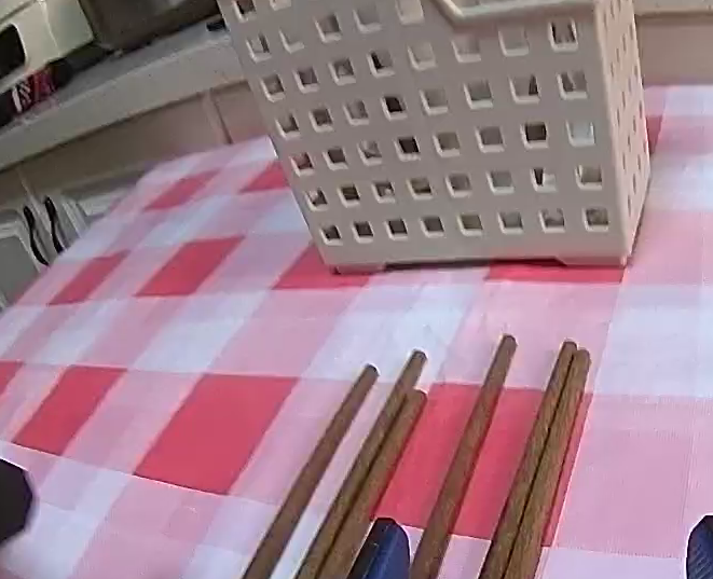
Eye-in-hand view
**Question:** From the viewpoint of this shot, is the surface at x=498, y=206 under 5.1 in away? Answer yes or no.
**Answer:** No

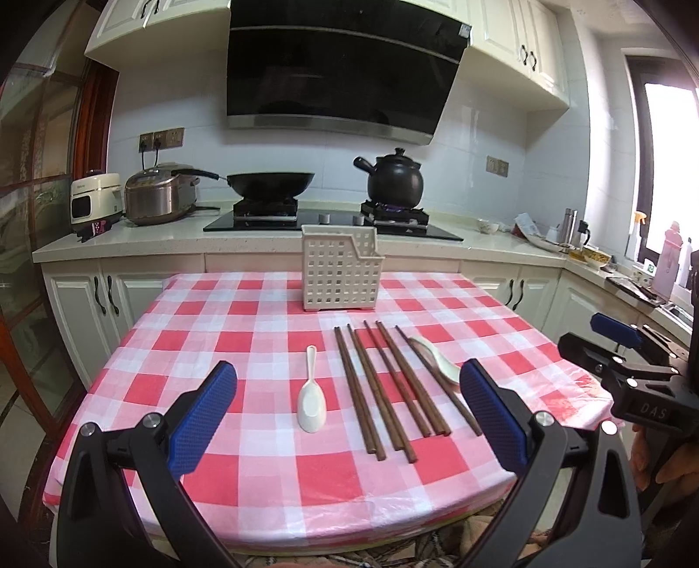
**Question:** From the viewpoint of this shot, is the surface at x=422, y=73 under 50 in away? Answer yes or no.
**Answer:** Yes

